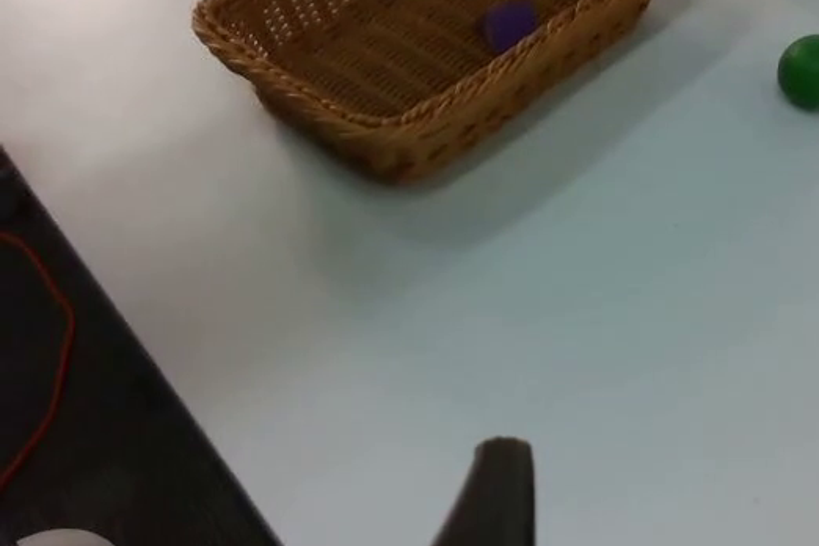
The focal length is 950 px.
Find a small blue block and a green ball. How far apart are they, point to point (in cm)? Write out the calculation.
Small blue block: at (510, 21), depth ≈ 61.7 cm
Green ball: at (818, 63), depth ≈ 57.3 cm
Difference in the image plane ≈ 18.6 cm
Depth difference = 61.7 - 57.3 = 4.4 cm
Distance = √(difference in the image plane² + depth difference²) = √(18.6² + 4.4²) = 19.1 cm
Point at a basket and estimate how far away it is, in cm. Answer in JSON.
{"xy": [353, 33], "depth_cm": 66.2}
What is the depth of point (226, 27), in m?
0.60
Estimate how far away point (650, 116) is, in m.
0.60
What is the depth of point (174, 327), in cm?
49.9
